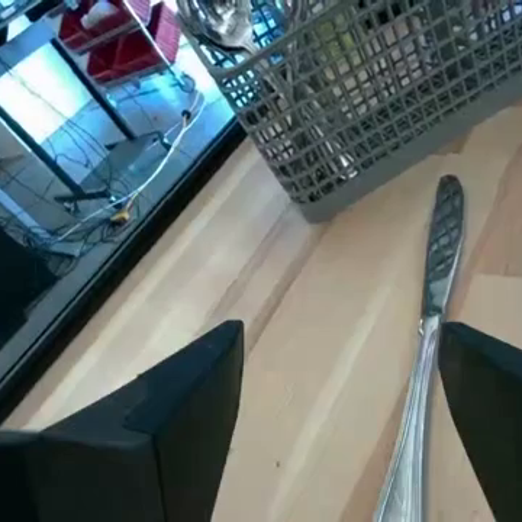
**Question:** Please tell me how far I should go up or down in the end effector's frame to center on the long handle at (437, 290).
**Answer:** Shift 50 mm down.

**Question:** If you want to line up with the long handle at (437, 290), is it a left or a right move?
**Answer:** That's right.

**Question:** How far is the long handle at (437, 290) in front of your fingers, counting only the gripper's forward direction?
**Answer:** Something like 152 mm.

